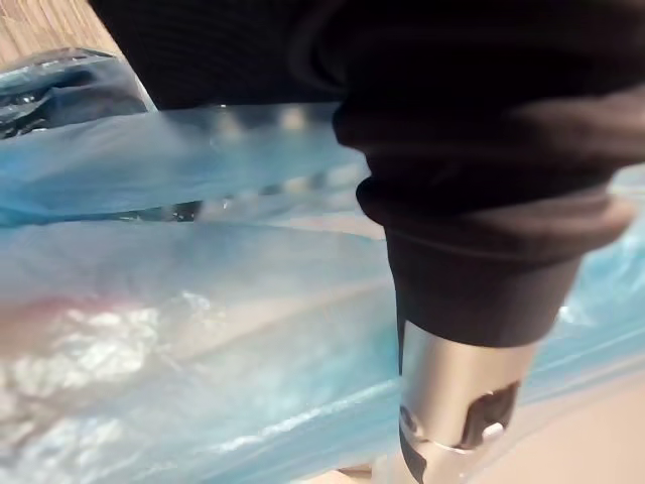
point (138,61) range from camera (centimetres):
8
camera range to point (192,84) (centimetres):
9
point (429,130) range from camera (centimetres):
7
